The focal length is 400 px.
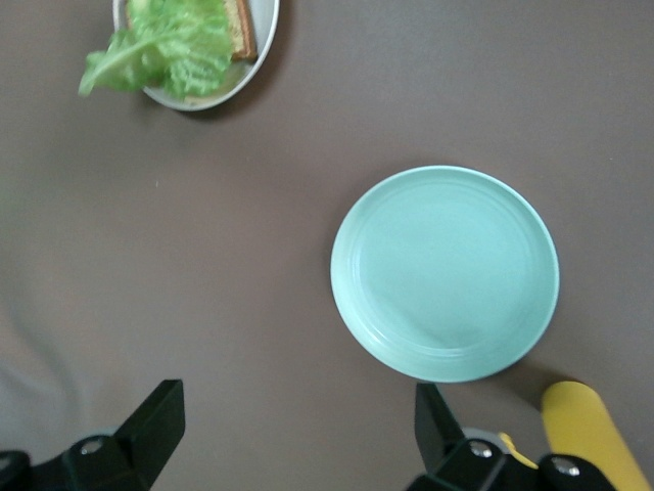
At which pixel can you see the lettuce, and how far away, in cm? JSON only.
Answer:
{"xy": [165, 46], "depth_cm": 38.8}

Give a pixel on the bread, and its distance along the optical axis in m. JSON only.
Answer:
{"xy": [240, 26], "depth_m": 0.383}

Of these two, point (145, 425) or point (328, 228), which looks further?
point (328, 228)

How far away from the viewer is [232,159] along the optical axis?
0.435m

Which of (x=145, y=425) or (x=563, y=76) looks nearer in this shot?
(x=145, y=425)

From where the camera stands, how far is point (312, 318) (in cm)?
43.5

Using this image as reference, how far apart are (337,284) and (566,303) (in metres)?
0.206

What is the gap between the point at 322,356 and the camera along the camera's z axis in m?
0.439

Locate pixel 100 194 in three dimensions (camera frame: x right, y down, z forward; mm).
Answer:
(-298, -68, 511)

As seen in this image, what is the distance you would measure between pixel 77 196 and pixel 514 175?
0.532 metres

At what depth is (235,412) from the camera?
49.5 cm

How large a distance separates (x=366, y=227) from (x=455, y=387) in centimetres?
18.2

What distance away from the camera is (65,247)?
1.801 ft

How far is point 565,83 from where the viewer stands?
318mm

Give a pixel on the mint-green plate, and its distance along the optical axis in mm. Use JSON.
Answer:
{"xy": [446, 274], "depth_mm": 371}

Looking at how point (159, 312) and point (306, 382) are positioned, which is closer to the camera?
point (306, 382)

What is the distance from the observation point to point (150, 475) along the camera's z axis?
0.399 feet

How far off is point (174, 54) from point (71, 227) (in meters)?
0.300

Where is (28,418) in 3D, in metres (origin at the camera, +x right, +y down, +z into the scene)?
(-0.495, 0.281, 0.643)

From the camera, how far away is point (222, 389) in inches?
19.51
